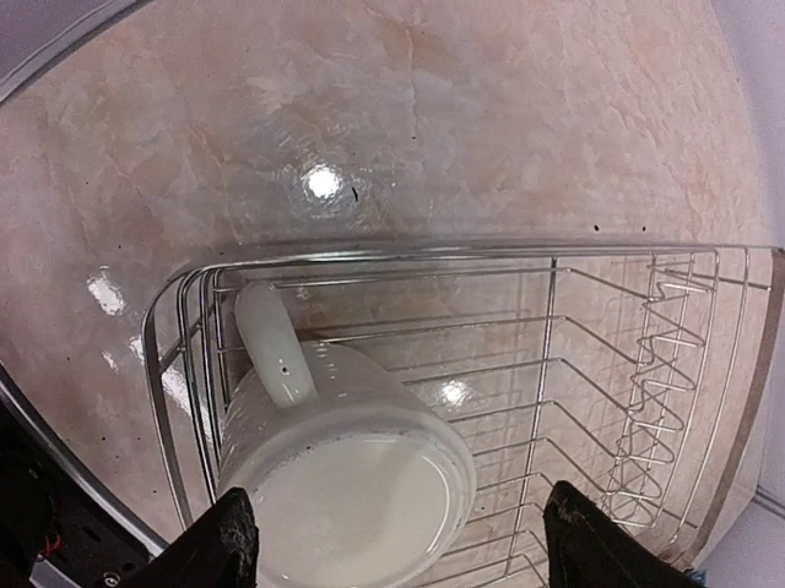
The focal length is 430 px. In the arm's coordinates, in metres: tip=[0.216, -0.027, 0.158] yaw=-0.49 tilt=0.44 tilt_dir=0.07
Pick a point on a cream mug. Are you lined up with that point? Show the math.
Cream mug: pixel (358, 480)
Spot straight below the gripper: (350, 430)
Offset right in the picture ≈ 0.001 m
Offset up in the picture ≈ -0.022 m
Picture right, in the arm's axes = (cos(yaw), sin(yaw)) = (cos(-0.49), sin(-0.49)) = (0.882, -0.471)
Picture up, in the arm's axes = (-sin(yaw), cos(yaw)) = (0.471, 0.882)
Move = offset right × picture right + offset up × picture up = 0.001 × (0.882, -0.471) + (-0.022) × (0.471, 0.882) = (-0.009, -0.020) m
Goal = tip + move = (0.216, -0.027) + (-0.009, -0.020) = (0.207, -0.047) m
Distance to move = √((-0.009)² + (-0.020)²) = 0.022 m
Lined up (within 0.02 m)? 0.022 ≥ 0.02, so no
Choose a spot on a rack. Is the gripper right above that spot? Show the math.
Rack: pixel (579, 361)
Spot straight below the gripper: (350, 430)
Offset right in the picture ≈ 0.212 m
Offset up in the picture ≈ -0.056 m (measured parallel to the ground, though from here the point appears above the landing spot)
Picture right, in the arm's axes = (cos(yaw), sin(yaw)) = (cos(-0.49), sin(-0.49)) = (0.882, -0.471)
Picture up, in the arm's axes = (-sin(yaw), cos(yaw)) = (0.471, 0.882)
Move = offset right × picture right + offset up × picture up = 0.212 × (0.882, -0.471) + (-0.056) × (0.471, 0.882) = (0.161, -0.149) m
Goal = tip + move = (0.216, -0.027) + (0.161, -0.149) = (0.377, -0.176) m
Distance to move = √(0.161² + (-0.149)²) = 0.219 m
Lined up (within 0.02 m)? 0.219 ≥ 0.02, so no
